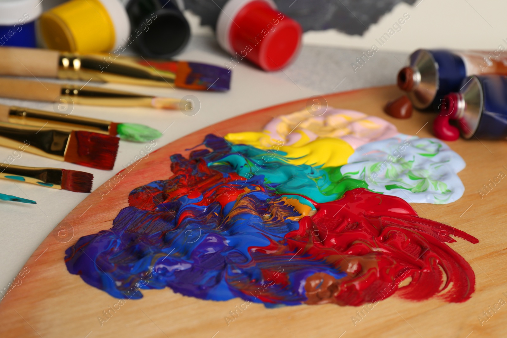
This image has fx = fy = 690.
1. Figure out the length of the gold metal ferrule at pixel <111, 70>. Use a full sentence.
Based on the photo, the length of the gold metal ferrule at pixel <111, 70> is estimated at 6.0 cm.
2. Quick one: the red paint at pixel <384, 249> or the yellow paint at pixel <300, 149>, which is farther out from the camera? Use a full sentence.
Of the two, the yellow paint at pixel <300, 149> and the red paint at pixel <384, 249>, the farther is the yellow paint.
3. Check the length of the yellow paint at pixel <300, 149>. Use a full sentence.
The true length of the yellow paint at pixel <300, 149>, not its pixel size, is 5.8 cm.
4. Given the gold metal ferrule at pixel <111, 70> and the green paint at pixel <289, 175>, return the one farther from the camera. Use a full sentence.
Depth comparison of the gold metal ferrule at pixel <111, 70> and the green paint at pixel <289, 175>: the farther is the gold metal ferrule.
